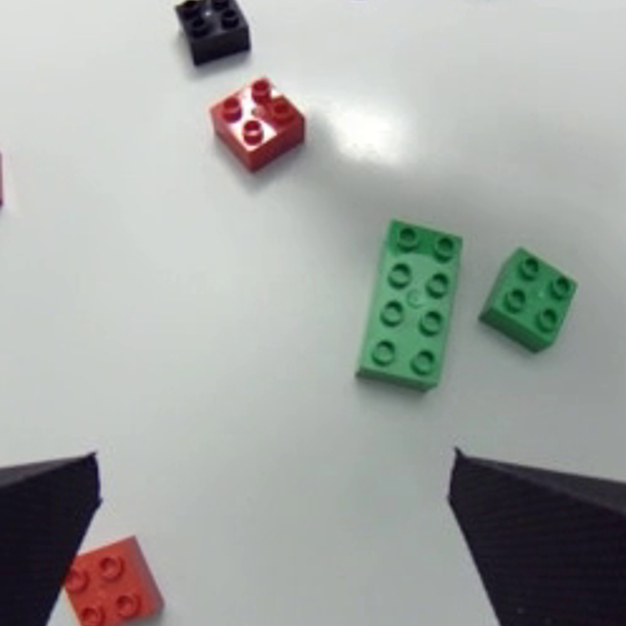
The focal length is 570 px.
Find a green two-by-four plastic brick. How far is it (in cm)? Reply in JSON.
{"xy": [416, 277], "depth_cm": 22.1}
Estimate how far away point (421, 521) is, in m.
0.216
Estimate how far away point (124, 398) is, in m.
0.233
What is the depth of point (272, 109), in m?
0.239
